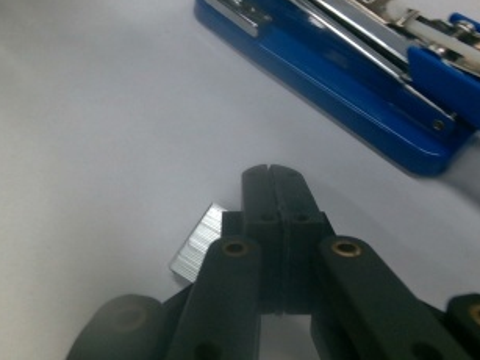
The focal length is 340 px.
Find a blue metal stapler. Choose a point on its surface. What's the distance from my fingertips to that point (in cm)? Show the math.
Where the fingertips would meet: pixel (265, 191), depth ≈ 11.2 cm
Blue metal stapler: pixel (419, 82), depth ≈ 10.7 cm
Forward = object depth − fingertip depth = 10.7 − 11.2 = -0.5 cm
Right of the fingertips ≈ 4.9 cm
Down from the fingertips ≈ -3.5 cm
Straight-line distance = √(forward² + right² + down²) = √((-0.5)² + 4.9² + (-3.5)²) = 6.0 cm
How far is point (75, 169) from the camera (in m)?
0.126
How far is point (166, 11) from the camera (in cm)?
16.6
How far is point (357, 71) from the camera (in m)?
0.123
